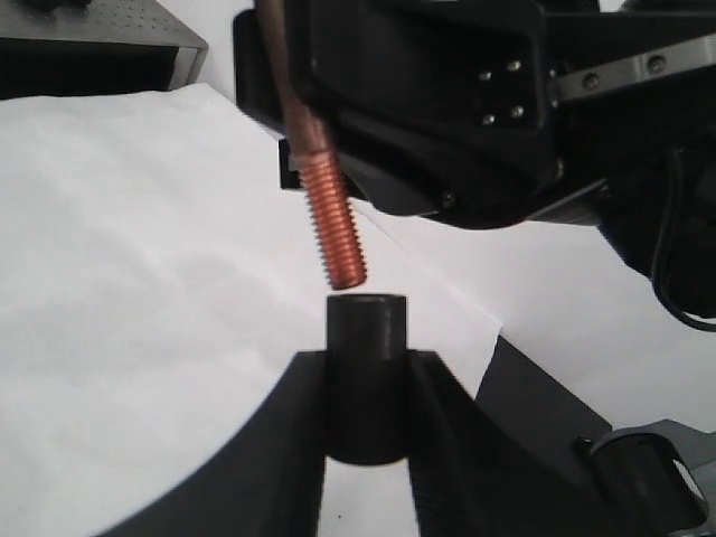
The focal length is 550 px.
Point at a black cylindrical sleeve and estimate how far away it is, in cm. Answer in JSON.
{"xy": [365, 330], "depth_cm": 10.9}
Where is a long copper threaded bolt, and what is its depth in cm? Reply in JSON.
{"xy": [332, 223], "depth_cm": 11.9}
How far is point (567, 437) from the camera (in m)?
0.646
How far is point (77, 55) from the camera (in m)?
0.633
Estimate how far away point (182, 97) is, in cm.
75.8
